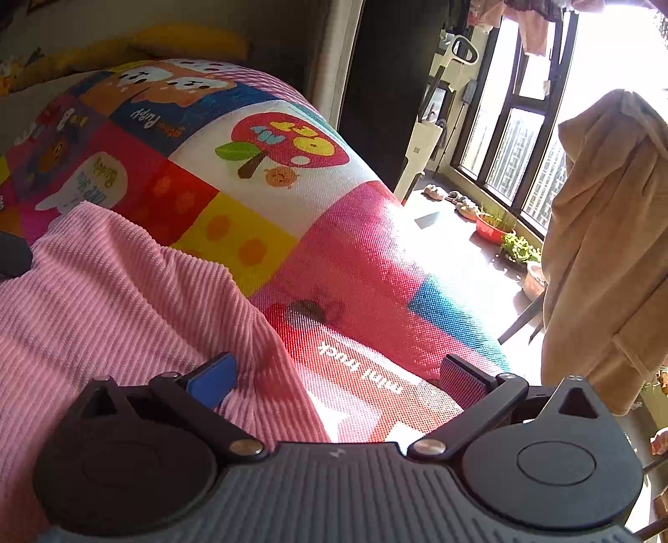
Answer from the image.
1. closer to camera: point <466, 150> or point <190, 277>?
Point <190, 277>
2. Between point <479, 153> and point <301, 110>, which is nearer the lens?
Point <301, 110>
3. Point <342, 335> vs point <128, 133>: is the first one farther from the camera?
No
4. How far would I have to move to get from point <128, 133> to point <466, 150> in a straight line in m?
3.454 m
5. Checking: how far is point <570, 391> from my camera right now in m?
0.072 m
6. Work out how far point <342, 335> is from point <301, 110>. (Unit: m)
0.332 m
